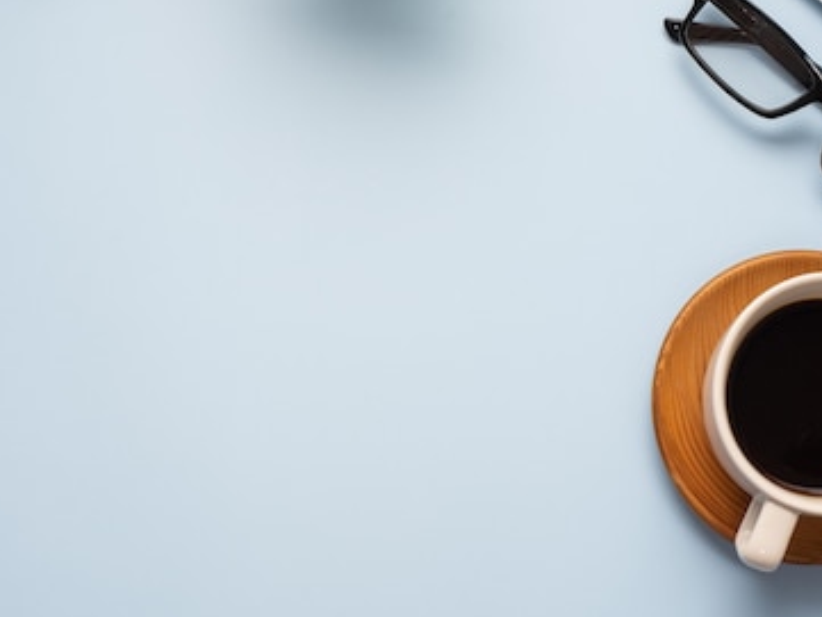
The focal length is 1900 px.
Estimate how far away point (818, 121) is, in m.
0.750
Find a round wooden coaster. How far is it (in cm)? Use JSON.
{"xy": [693, 429], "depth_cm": 71.4}
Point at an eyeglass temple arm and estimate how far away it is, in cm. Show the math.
Location: (743, 39)
Edges: (666, 21), (809, 62)
Size in the image = sqrt((809 - 666)^2 + (62 - 21)^2) = 149 px
Physical size ≈ 5.9 cm
Depth = focal length * physical size / size in the image = 1900 * 5.9 / 149 = 75.2 cm
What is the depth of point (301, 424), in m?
0.734
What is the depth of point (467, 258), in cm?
74.0
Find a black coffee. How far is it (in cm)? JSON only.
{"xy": [820, 395], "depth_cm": 69.5}
